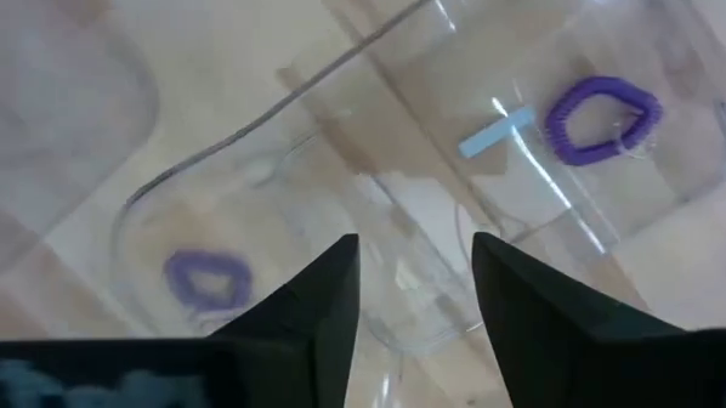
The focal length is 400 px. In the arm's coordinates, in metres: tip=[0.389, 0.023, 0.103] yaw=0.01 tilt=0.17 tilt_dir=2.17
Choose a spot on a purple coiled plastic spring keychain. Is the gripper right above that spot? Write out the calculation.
Purple coiled plastic spring keychain: pixel (602, 119)
Spot straight below the gripper: (427, 180)
Gap right in the picture: about 0.091 m
Gap up in the picture: about 0.034 m
Picture right, in the arm's axes = (cos(yaw), sin(yaw)) = (cos(0.01), sin(0.01)) = (1.000, 0.010)
Picture up, in the arm's axes = (-sin(yaw), cos(yaw)) = (-0.010, 1.000)
Move = gap right * picture right + gap up * picture up = 0.091 * (1.000, 0.010) + 0.034 * (-0.010, 1.000) = (0.091, 0.035) m
Target = tip + move = (0.389, 0.023) + (0.091, 0.035) = (0.480, 0.058) m
Length of the move = sqrt(0.091^2 + 0.035^2) = 0.097 m
Lined up (within 0.02 m)? 0.097 >= 0.02, so no
